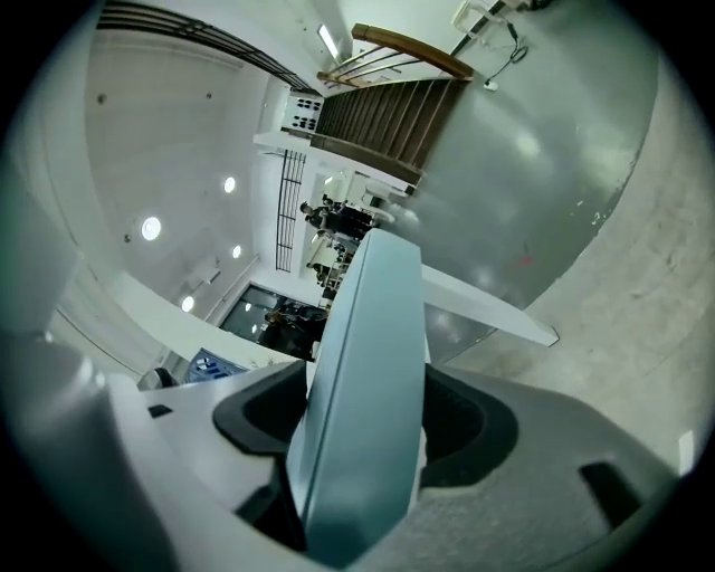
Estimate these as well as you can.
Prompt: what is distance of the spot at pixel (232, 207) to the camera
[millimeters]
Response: 5523 millimeters

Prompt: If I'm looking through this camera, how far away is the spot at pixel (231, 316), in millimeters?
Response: 6394 millimeters

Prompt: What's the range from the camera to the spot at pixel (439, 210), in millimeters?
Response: 1102 millimeters

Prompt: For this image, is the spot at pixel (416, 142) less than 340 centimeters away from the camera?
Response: yes

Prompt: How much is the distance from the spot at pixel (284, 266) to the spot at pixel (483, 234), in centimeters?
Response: 882 centimeters

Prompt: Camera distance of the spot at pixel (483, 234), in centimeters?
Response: 64 centimeters

